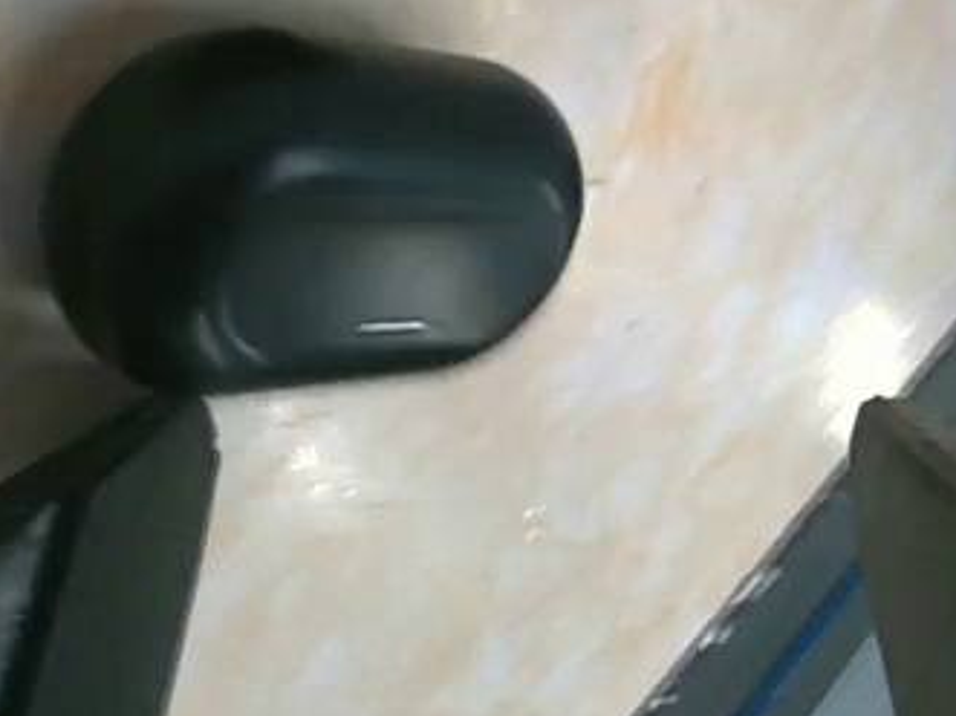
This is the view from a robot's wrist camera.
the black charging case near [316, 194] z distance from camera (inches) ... 5
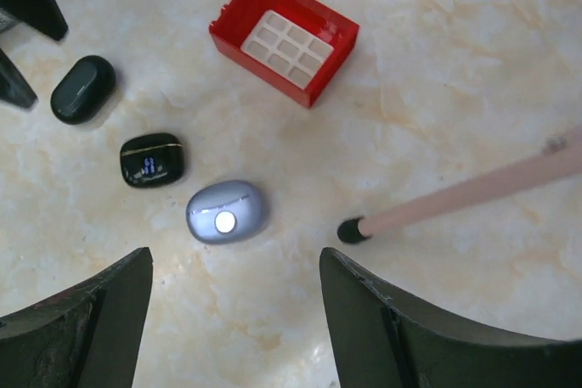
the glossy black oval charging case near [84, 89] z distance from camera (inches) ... 12
